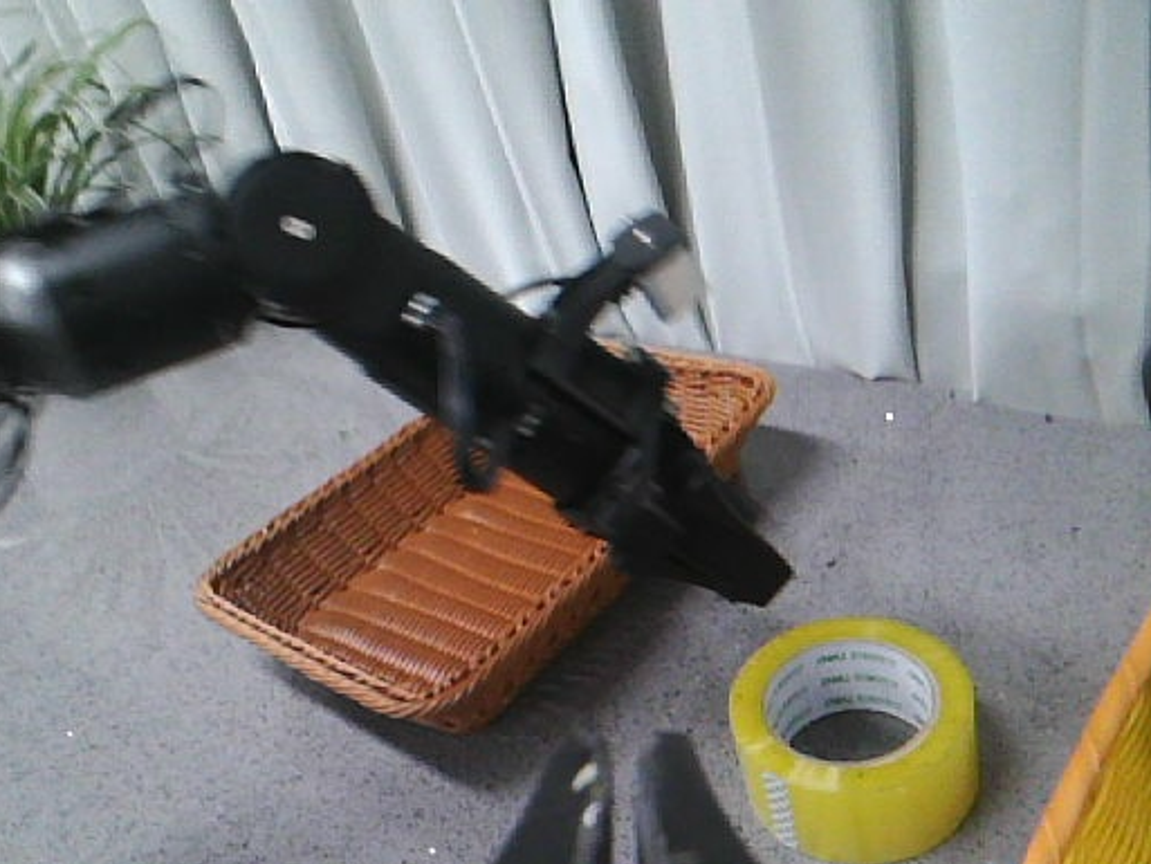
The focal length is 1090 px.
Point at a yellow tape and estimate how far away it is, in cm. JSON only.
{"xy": [882, 809], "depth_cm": 47.4}
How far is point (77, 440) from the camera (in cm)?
107.7
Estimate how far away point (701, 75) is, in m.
0.74
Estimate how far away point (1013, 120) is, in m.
0.61
